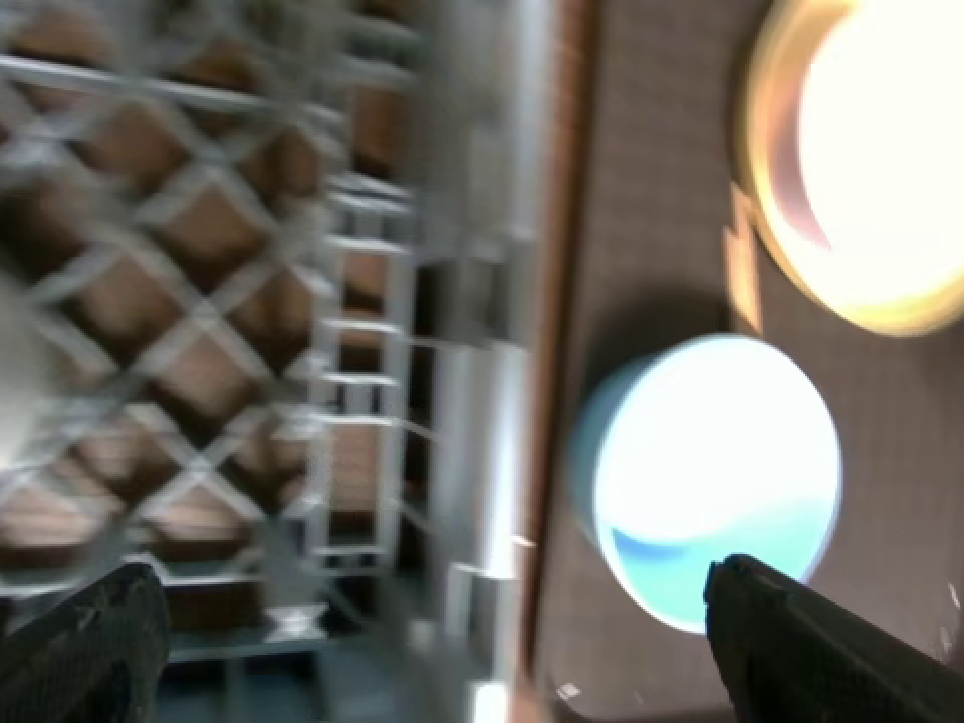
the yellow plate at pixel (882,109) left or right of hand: right
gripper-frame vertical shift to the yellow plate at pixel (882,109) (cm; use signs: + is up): 4.4
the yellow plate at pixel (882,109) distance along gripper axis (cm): 27.8
